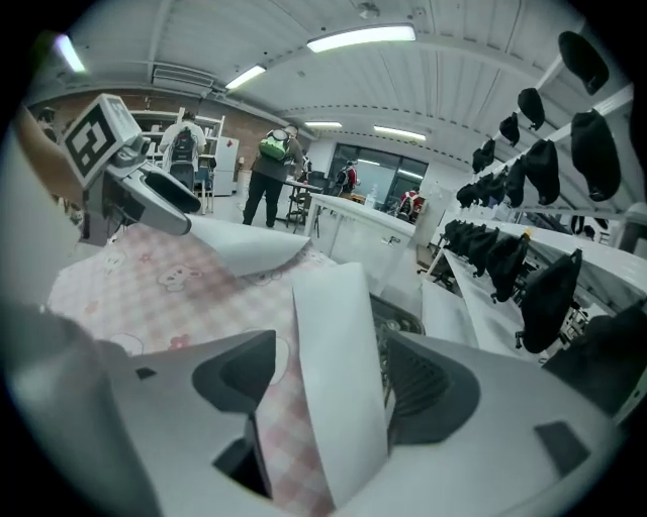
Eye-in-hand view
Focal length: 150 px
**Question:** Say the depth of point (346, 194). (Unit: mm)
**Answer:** 3455

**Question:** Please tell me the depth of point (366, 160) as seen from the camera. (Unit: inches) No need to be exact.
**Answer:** 164

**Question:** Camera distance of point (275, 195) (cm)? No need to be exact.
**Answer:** 185

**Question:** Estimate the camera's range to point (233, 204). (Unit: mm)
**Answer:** 2709

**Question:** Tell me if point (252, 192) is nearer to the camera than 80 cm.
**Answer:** no

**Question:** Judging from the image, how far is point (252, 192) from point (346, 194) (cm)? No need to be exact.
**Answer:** 236

